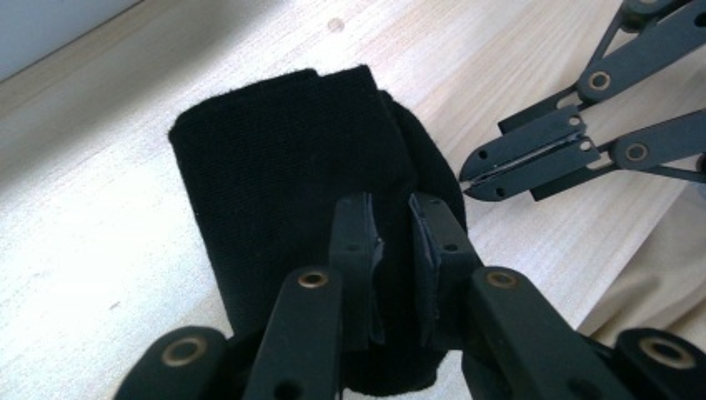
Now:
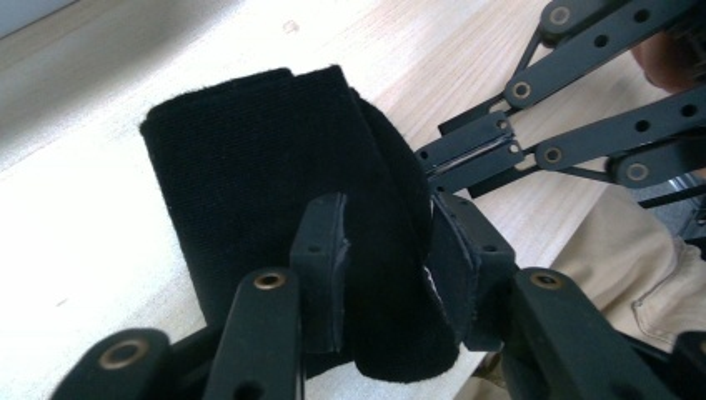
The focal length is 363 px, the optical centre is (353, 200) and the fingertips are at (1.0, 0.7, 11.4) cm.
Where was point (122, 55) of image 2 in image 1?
[171, 60]
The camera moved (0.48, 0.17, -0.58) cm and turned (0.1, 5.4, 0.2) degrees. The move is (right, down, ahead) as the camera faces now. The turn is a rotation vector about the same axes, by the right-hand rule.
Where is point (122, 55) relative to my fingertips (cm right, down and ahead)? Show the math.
In image 1: (171, 60)
Lens distortion: small
Corrected for the turn = (171, 60) rotated by (-0.1, -5.4, -0.2) degrees = (126, 54)
Shift in x = 126 - 122 = 4 px, too small to triangulate
Depth ≈ 12.1 cm
Right of the camera = (x - centre x) · depth / focal length = (122 - 353) · 12.1 / 363 = -7.7 cm
Down from the camera = (y - centre y) · depth / focal length = (55 - 200) · 12.1 / 363 = -4.8 cm
From the fingertips = (right, down, depth) - fingertips = (-7.7, -4.8, 12.1) - (1.0, 0.7, 11.4) = (-8.7, -5.5, 0.7) cm
Between the fingers? no
